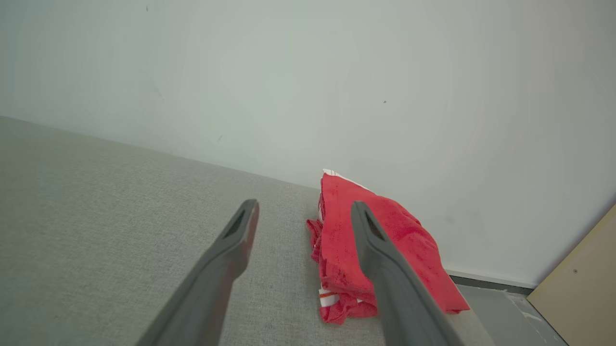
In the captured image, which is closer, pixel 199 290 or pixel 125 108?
pixel 199 290

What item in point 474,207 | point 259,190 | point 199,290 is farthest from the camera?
point 474,207

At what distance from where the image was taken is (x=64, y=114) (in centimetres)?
57.1

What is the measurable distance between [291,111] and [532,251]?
3.450ft

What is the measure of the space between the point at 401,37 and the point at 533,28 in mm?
348

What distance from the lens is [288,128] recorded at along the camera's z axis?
621 mm

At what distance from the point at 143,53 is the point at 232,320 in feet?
2.026

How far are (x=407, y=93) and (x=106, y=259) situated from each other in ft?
2.210

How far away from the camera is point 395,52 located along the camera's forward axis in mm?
561

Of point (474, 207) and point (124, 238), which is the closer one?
point (124, 238)

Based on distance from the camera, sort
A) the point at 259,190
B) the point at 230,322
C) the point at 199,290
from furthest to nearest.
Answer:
the point at 259,190
the point at 230,322
the point at 199,290

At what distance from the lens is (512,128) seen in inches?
26.04

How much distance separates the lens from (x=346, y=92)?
0.592m

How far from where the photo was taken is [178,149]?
2.051 ft

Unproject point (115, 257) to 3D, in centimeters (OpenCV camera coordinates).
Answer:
(-19.4, 6.8, 23.5)

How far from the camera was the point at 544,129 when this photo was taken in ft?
2.192

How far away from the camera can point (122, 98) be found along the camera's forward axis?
0.565m

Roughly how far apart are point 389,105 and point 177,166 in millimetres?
521

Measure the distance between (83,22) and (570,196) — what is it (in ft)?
4.918

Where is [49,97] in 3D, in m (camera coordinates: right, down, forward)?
(-0.632, -0.230, 0.552)

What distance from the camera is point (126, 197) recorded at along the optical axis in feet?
1.054

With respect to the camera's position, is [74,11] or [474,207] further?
[474,207]

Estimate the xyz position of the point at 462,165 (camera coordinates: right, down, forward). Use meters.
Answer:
(0.471, -0.077, 0.703)
